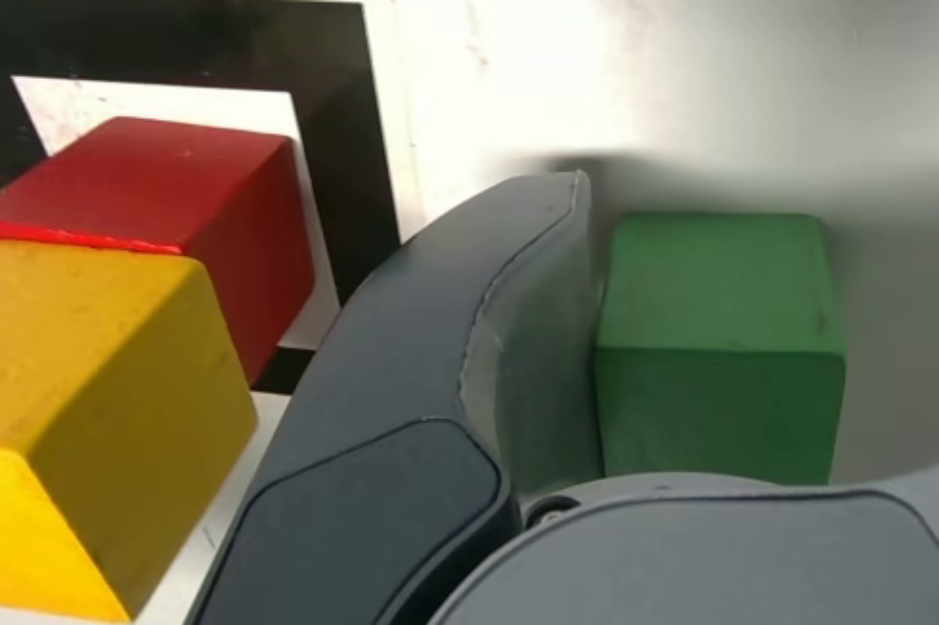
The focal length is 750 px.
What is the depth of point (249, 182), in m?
0.140
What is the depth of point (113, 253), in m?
0.121
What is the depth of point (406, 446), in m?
0.072
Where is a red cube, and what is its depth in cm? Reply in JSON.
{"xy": [165, 199], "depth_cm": 13.1}
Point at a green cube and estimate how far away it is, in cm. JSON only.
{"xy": [718, 343], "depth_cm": 11.7}
